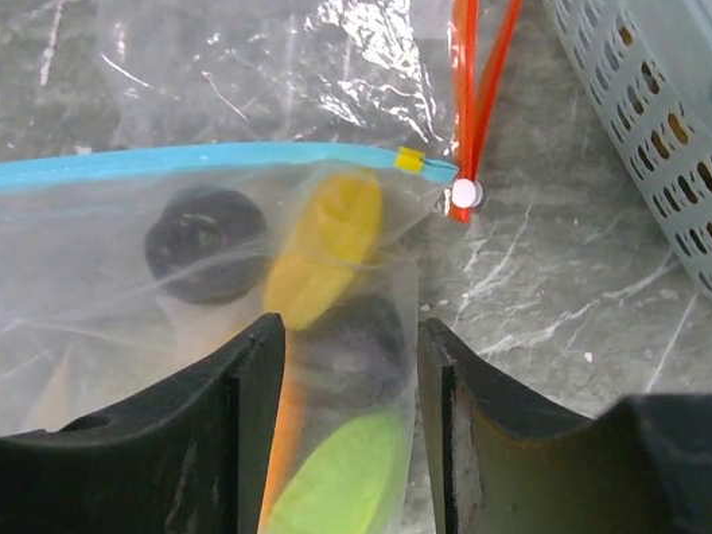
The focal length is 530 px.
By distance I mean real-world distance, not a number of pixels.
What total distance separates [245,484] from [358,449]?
6.84 inches

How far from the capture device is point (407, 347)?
11.70 inches

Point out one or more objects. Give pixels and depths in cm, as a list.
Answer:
- basket (644,105): 21.4 cm
- zip-top bag (93,268): 36.0 cm
- table (563,308): 29.2 cm
- red zip (469,65): 27.1 cm

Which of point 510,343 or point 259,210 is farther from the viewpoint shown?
point 259,210

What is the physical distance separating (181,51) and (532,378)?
309 millimetres

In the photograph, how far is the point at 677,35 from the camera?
14.4 centimetres

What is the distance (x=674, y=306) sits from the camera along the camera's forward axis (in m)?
0.279

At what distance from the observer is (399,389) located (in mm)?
290

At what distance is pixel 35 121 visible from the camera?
383 millimetres

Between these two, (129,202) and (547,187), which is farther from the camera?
(129,202)

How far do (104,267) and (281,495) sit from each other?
19.6cm

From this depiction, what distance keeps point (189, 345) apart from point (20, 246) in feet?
0.492

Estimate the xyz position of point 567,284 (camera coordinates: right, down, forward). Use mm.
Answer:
(118, 10, 293)

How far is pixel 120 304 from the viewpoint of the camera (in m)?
0.352

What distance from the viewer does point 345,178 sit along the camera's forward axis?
292 millimetres

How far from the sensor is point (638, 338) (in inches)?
11.10

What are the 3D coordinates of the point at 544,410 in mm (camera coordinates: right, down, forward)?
(29, 22, 81)

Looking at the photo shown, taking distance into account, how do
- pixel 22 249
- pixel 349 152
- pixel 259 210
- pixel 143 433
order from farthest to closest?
pixel 22 249, pixel 259 210, pixel 349 152, pixel 143 433
